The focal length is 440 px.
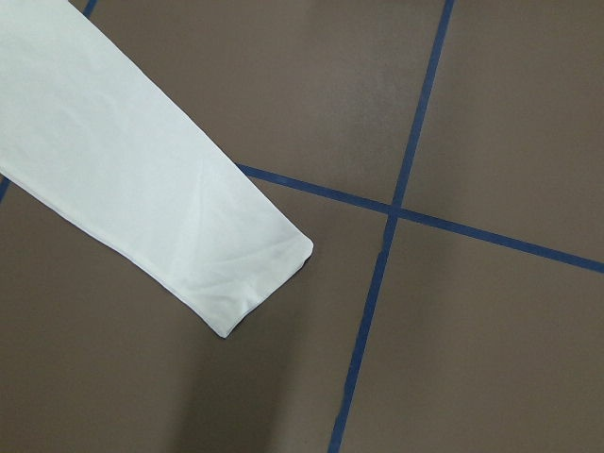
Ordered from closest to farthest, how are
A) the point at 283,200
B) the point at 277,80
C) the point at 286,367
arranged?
the point at 286,367
the point at 283,200
the point at 277,80

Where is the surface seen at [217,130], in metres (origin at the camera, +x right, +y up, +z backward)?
(-0.092, 0.101, -0.467)

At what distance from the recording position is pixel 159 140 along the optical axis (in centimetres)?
46.6

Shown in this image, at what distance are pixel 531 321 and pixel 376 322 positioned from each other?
0.486ft

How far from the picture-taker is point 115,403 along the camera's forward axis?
40.5 cm

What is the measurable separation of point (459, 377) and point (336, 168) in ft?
0.767

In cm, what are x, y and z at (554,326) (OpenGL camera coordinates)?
(23.9, -9.6, -41.4)

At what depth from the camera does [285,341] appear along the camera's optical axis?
415mm

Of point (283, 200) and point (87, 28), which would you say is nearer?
point (283, 200)

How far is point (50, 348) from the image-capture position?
417 millimetres

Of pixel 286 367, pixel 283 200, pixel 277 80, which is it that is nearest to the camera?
pixel 286 367

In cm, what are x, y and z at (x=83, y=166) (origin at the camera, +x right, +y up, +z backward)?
(-23.2, 6.2, -46.0)

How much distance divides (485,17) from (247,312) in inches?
16.41

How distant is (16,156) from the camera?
0.465 m

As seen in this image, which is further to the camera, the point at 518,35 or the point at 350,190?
the point at 518,35

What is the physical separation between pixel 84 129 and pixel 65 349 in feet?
0.750

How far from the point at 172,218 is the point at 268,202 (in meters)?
0.099

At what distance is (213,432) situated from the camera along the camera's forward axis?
39.8 centimetres

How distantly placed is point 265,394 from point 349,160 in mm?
245

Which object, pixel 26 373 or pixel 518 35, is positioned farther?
pixel 518 35

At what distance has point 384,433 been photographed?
1.297ft

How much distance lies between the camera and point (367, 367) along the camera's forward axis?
0.409 metres

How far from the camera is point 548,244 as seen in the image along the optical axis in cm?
43.2
